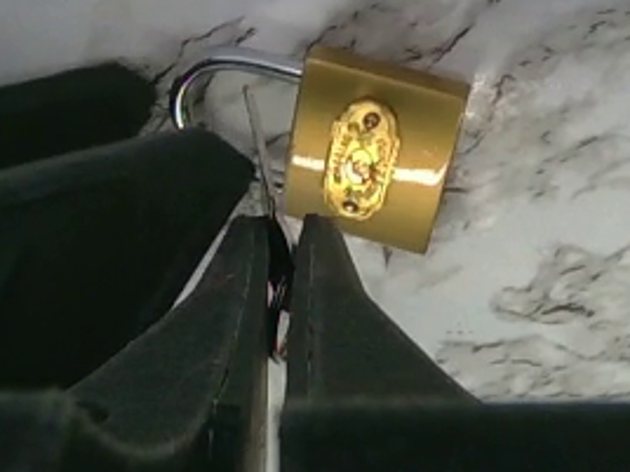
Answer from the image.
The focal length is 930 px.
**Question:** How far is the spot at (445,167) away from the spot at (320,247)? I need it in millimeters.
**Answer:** 53

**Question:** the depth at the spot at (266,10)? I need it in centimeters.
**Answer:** 17.7

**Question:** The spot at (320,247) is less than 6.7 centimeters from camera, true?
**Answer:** No.

